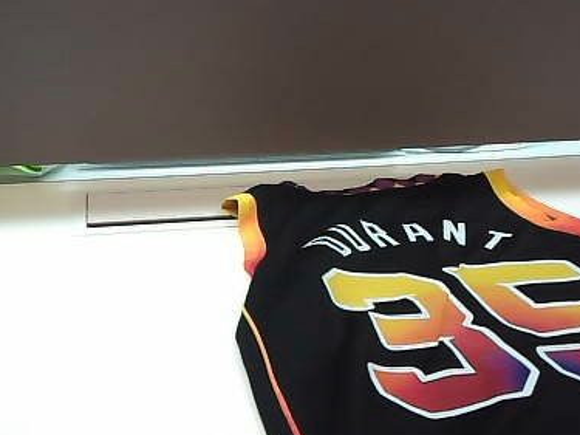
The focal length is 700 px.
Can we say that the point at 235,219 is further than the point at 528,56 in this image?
No

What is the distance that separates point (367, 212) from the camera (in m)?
0.687

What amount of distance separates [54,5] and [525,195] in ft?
1.645

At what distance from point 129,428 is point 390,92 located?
1.711 ft

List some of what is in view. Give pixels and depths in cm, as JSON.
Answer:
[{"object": "basketball jersey", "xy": [498, 389], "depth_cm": 41.3}]

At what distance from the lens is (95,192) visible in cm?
71.7

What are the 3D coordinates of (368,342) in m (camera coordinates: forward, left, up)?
(0.453, -0.050, -0.081)

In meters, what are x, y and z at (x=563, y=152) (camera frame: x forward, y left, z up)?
(0.903, -0.335, 0.079)

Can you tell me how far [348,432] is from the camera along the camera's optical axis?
0.371 m

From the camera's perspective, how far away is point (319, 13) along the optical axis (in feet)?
2.386

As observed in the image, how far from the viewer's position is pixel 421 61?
78.0 cm

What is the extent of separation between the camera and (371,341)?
456mm

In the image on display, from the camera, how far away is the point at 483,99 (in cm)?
82.2

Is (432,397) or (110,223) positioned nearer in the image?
(432,397)

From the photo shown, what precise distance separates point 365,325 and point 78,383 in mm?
191

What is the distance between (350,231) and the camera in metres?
0.641

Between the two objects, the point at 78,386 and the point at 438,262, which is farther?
the point at 438,262

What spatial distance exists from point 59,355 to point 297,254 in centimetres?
22.3
